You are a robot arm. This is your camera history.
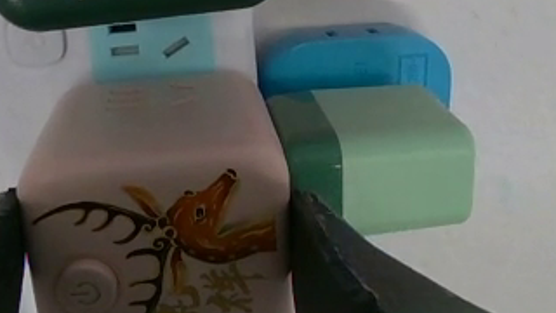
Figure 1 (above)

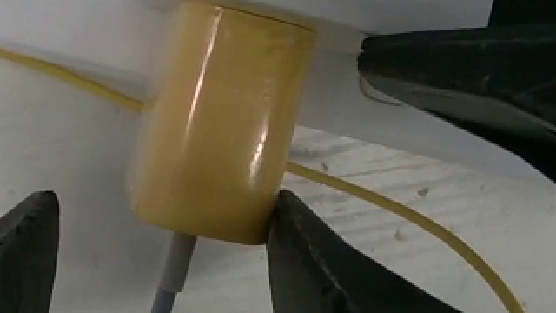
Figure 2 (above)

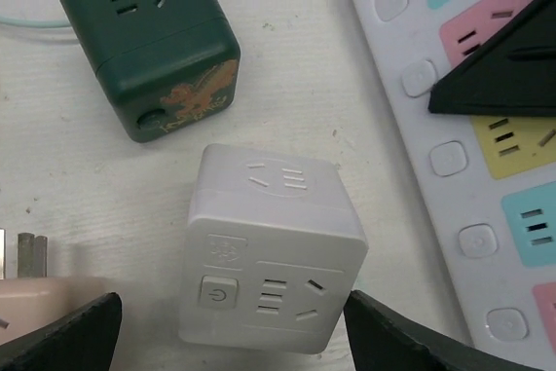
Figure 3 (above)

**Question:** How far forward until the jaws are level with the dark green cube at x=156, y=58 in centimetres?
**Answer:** Close to 6.3 centimetres.

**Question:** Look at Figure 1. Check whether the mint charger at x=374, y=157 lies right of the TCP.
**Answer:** Yep.

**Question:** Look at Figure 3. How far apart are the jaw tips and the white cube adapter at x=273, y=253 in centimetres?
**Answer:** It's 3.7 centimetres.

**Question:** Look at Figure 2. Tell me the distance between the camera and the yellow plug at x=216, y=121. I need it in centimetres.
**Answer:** It's about 12.6 centimetres away.

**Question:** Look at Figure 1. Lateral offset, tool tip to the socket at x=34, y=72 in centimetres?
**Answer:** Looks like 4.5 centimetres to the left.

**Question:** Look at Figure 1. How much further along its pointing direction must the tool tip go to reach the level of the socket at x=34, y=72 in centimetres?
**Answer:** Roughly 7.0 centimetres ahead of the tips.

